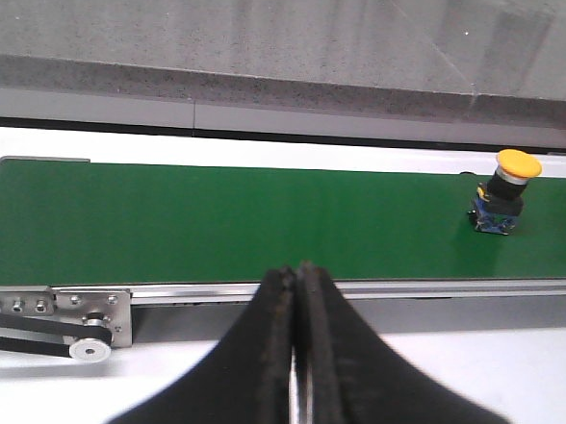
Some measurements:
Given the surface at (558, 189) and the surface at (0, 333), the farther one from the lens is the surface at (558, 189).
The camera is separated from the surface at (450, 261) by 40.6 centimetres.
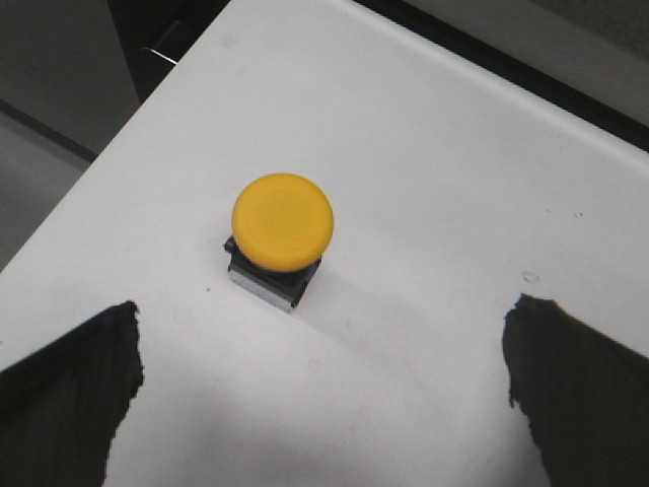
The camera is separated from the surface at (69, 210) by 25.0 centimetres.
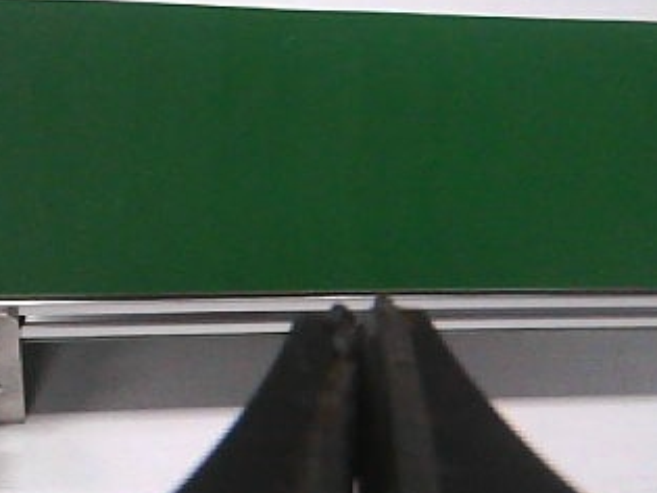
The camera is separated from the surface at (226, 30) by 42.1 centimetres.
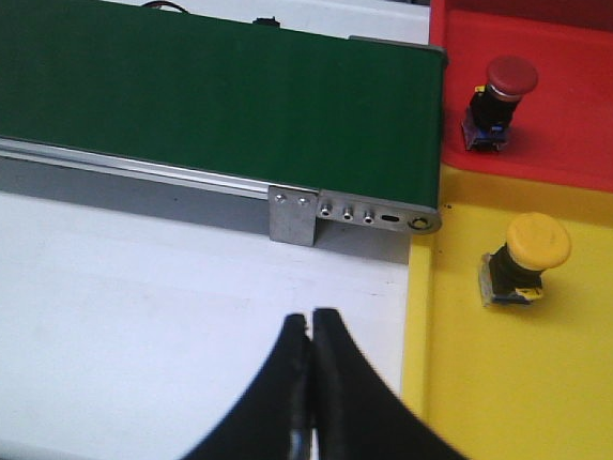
The camera is separated from the surface at (269, 278) by 38.5 centimetres.
